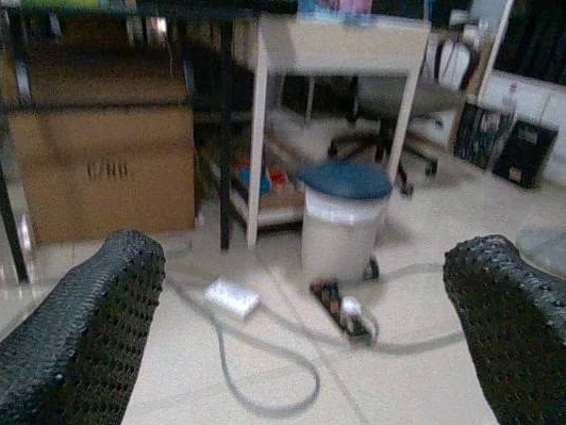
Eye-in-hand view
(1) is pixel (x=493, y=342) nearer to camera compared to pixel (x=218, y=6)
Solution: Yes
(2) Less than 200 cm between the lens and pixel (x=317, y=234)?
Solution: Yes
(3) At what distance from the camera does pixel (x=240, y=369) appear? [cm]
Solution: Approx. 95.9 cm
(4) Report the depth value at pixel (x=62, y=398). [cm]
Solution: Approx. 5.8 cm
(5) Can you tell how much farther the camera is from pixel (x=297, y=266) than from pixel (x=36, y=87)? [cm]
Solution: Approx. 25.8 cm
